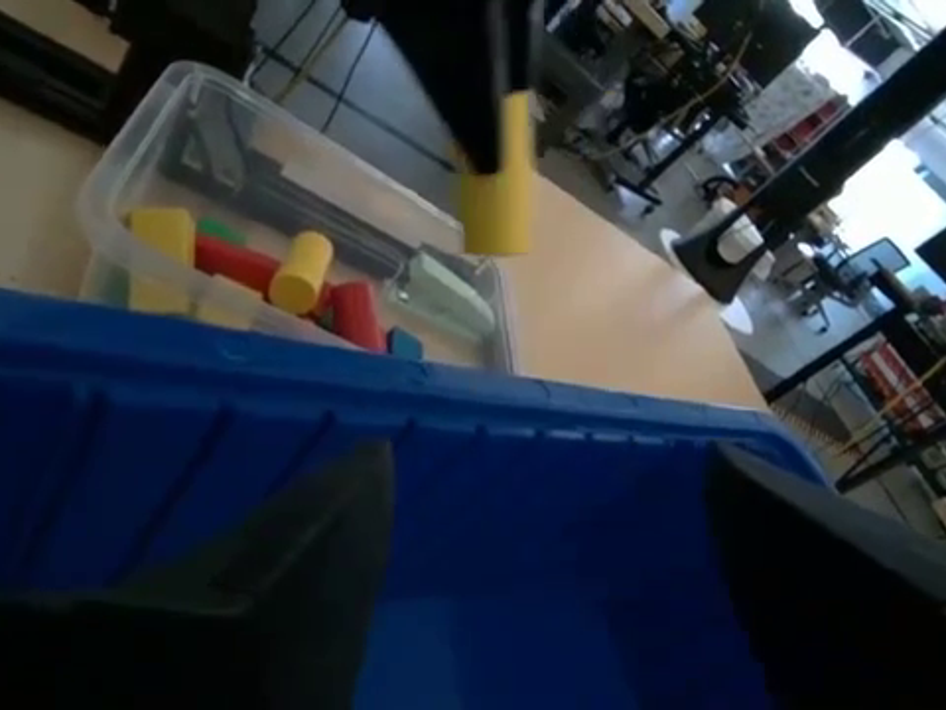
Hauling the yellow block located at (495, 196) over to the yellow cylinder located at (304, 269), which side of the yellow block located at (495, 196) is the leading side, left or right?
left

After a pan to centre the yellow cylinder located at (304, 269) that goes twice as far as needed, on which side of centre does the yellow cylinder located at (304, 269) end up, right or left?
right

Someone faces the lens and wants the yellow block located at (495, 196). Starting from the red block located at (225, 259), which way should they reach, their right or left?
left

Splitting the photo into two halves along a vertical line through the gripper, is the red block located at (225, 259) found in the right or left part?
left

